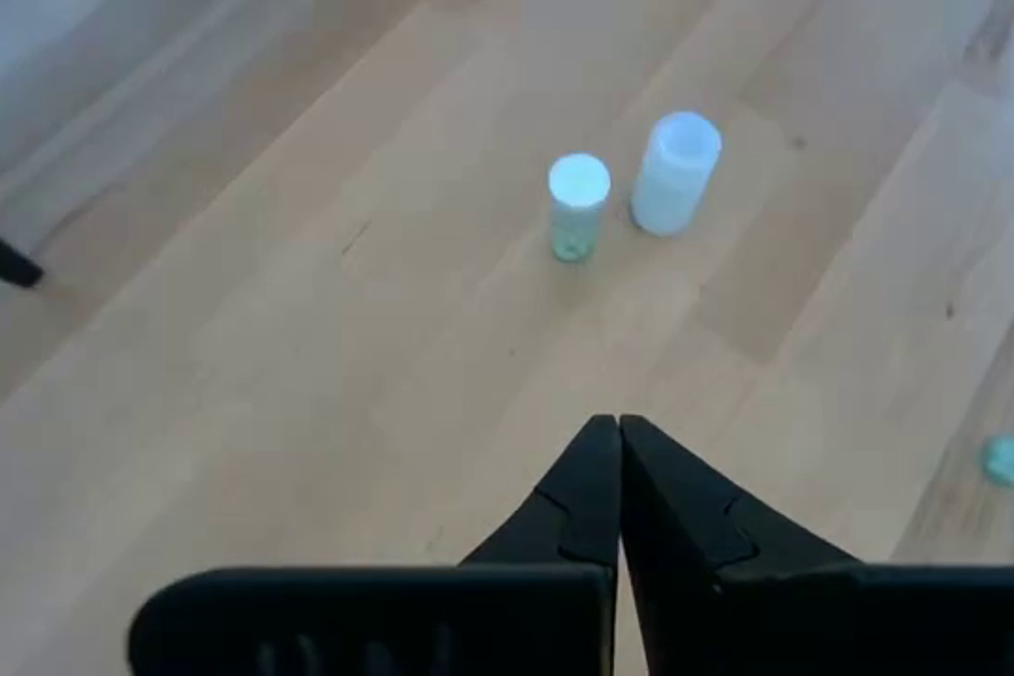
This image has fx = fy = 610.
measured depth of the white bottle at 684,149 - 10.7 inches.
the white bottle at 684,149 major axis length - 2.5 inches.
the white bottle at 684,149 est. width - 1.2 inches.
